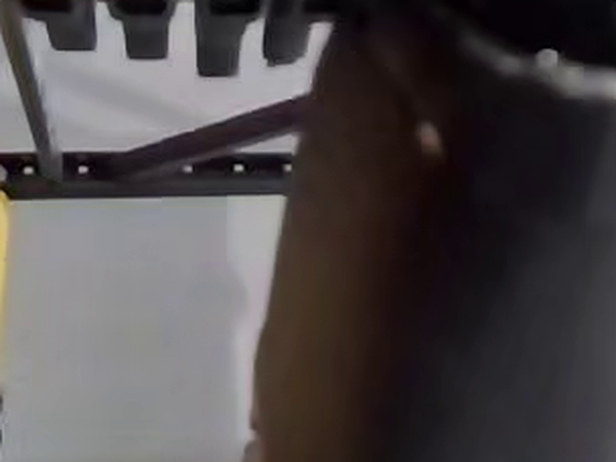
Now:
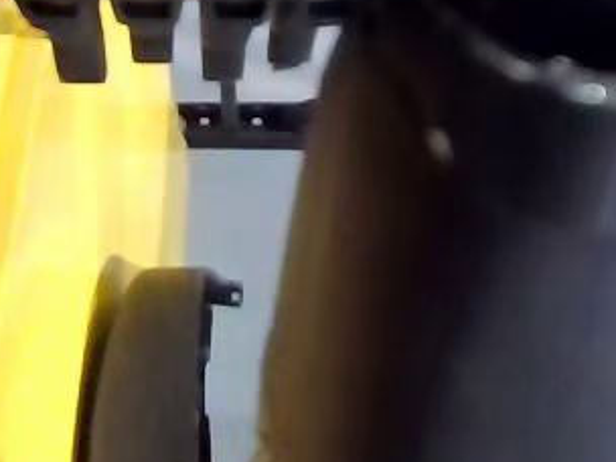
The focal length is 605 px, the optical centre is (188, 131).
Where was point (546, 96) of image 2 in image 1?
on the gripper
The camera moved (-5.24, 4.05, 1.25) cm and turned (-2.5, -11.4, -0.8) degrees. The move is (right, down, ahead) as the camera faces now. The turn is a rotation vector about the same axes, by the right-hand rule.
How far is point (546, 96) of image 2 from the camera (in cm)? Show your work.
In image 1: it moves with the camera, so can't triangulate
Estimated depth ≈ 4.2 cm
